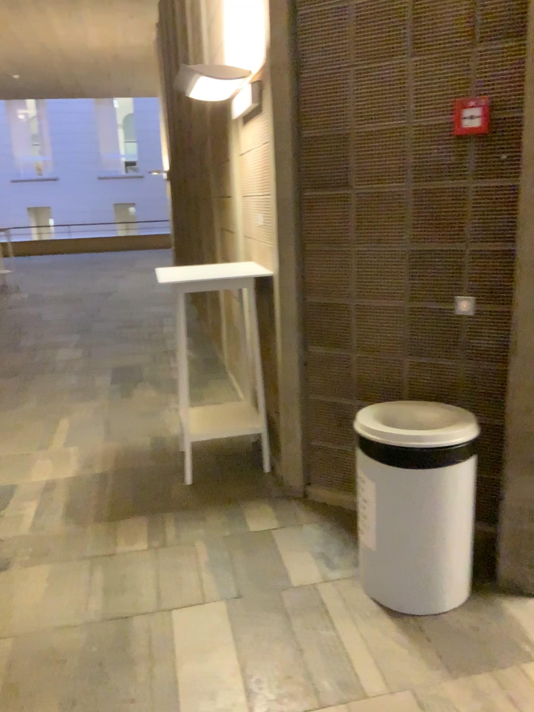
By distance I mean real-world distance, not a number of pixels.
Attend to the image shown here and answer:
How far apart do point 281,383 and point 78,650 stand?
1.50 meters

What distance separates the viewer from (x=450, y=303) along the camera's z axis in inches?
101

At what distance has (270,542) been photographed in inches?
109

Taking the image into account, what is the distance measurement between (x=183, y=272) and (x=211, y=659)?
6.15 ft

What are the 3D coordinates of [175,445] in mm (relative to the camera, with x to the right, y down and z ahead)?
(-593, 634, 3895)

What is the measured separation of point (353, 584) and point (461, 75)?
209 cm

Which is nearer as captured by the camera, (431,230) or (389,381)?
(431,230)

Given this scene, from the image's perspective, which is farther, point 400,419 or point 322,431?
point 322,431

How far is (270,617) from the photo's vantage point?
2277 millimetres

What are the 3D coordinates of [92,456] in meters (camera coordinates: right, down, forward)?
(-1.11, 0.69, 3.78)

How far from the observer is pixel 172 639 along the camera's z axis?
7.17 ft

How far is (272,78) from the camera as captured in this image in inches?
107

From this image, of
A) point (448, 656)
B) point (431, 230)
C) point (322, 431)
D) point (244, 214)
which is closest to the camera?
point (448, 656)

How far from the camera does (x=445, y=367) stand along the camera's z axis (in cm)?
264

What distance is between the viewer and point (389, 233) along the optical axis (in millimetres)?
2629

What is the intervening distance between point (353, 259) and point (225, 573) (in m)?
1.50

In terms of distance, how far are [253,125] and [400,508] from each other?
2.10 metres

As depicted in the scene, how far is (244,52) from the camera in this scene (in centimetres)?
307

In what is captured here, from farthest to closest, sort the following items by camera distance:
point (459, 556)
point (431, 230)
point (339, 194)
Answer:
1. point (339, 194)
2. point (431, 230)
3. point (459, 556)

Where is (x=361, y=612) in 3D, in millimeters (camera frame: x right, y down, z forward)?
(368, 1015, 2289)

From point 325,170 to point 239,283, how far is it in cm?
78

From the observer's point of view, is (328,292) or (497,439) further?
(328,292)

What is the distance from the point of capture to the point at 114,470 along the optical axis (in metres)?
3.58
